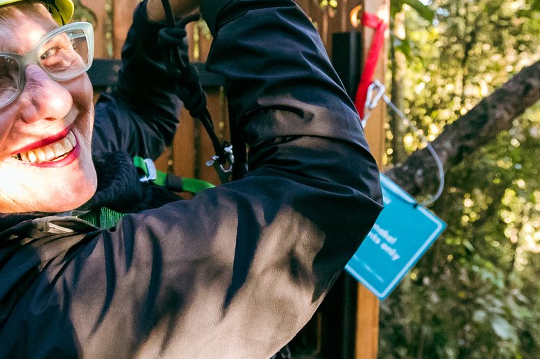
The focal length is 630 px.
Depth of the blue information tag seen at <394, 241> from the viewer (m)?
1.108 m
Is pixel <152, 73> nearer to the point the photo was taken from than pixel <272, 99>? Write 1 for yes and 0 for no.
0
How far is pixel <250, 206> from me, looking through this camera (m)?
0.541 m
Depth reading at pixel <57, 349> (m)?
0.486 m
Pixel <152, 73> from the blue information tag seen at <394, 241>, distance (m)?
0.511 m
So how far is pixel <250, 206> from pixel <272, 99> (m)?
0.102 m
